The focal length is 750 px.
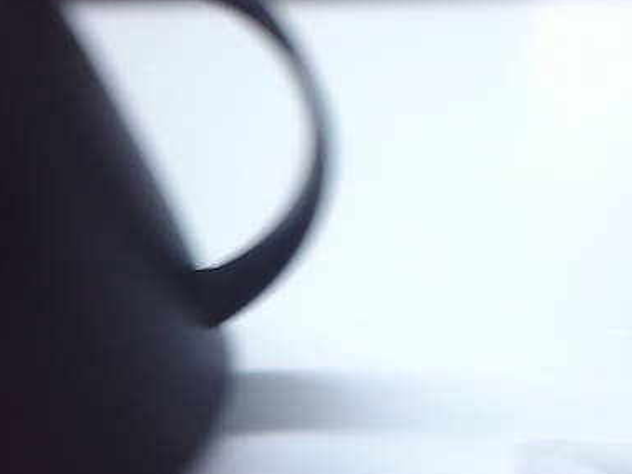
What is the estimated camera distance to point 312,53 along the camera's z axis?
464 mm

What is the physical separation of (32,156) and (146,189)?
0.132ft

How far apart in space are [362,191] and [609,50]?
19.6cm

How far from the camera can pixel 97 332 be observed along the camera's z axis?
0.197m

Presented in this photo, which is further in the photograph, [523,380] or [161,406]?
[523,380]

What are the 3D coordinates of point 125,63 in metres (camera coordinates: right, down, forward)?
(-0.114, -0.105, 0.475)

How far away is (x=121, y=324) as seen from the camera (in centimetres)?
20.2

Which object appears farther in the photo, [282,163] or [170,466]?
[282,163]

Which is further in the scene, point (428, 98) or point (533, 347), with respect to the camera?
point (428, 98)

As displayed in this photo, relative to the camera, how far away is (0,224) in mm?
173

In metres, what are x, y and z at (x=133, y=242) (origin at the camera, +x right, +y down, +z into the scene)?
(-0.047, 0.001, 0.202)

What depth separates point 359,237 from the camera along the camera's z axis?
12.59 inches

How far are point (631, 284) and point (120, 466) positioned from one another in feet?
0.625

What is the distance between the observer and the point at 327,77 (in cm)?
43.8

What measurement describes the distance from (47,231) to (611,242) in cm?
21.7

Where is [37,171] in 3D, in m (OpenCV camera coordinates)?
(-0.061, -0.014, 0.175)

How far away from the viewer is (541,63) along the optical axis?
0.426 meters

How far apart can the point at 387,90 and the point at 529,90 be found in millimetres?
79

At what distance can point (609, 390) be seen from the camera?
0.796 feet

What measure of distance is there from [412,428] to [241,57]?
295 mm

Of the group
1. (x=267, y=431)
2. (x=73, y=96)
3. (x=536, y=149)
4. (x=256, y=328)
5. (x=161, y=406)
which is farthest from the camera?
(x=536, y=149)

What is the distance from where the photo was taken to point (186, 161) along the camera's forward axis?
382 mm

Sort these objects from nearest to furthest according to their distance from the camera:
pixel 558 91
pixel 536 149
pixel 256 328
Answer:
pixel 256 328 → pixel 536 149 → pixel 558 91
